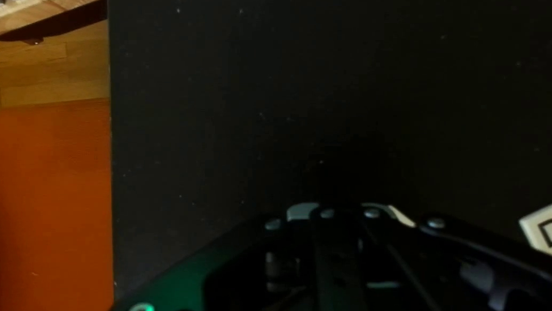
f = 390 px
> So how far is the black table at pixel (235, 87) from the point at (88, 66)?
1. 44.3 inches
2. 76.5 inches
3. 132.1 inches
1
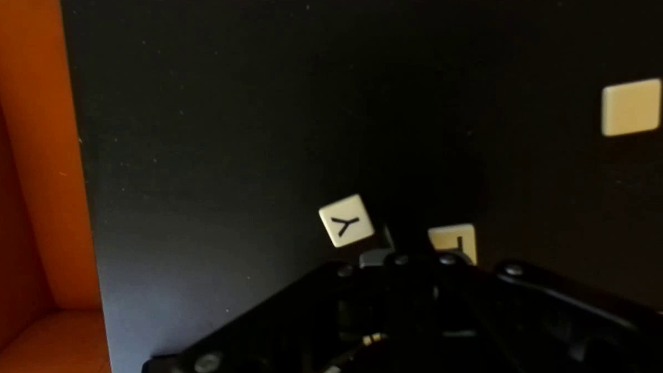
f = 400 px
> So how far is the point at (311, 250) from the point at (566, 200)?
1. 6.9 inches
2. 10.8 inches
3. 4.3 inches
3
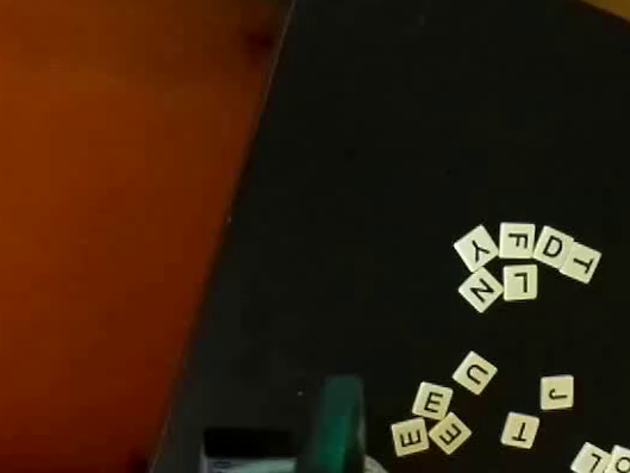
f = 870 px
> So how far is the point at (87, 470) from the point at (440, 100)?
1. 25.3 inches
2. 43.0 inches
3. 73.1 inches
1
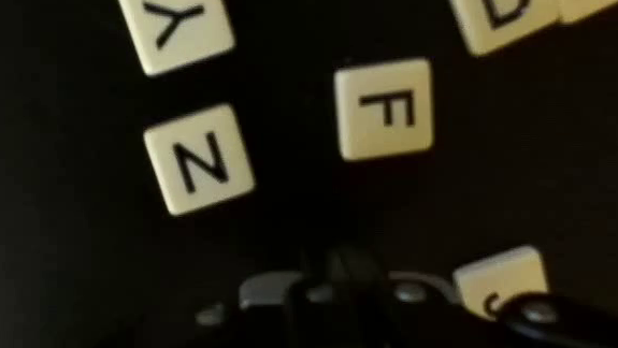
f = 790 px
> So how far is the partly hidden block at pixel (503, 275) from the point at (167, 303)?
1. 1.5 inches
2. 3.0 inches
3. 0.7 inches
4. 0.4 inches
2
